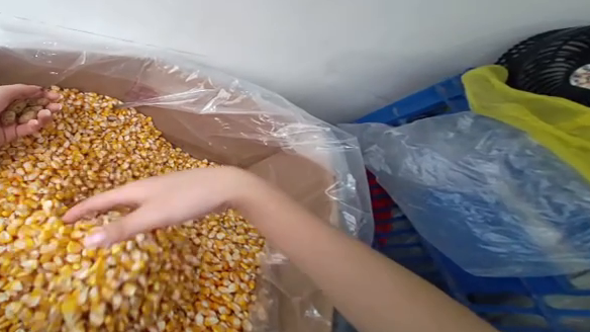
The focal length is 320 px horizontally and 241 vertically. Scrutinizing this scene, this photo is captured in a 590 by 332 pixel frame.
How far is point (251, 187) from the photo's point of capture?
9.22 inches

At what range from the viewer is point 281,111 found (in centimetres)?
41.7

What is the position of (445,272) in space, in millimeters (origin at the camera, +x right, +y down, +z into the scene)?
(140, 147, 511)

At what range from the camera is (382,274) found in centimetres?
24.8

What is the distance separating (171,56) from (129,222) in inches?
10.36

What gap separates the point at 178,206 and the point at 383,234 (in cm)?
39.4

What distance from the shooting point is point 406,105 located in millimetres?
554

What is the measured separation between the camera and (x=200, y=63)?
1.224ft

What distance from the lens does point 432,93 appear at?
53.1cm

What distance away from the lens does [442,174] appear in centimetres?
47.6

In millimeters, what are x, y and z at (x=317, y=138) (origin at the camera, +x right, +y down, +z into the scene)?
(24, -41, 419)

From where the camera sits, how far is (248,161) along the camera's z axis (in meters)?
0.501

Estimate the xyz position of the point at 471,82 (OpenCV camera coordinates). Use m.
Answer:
(0.165, -0.119, 0.441)

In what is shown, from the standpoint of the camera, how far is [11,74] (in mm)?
228
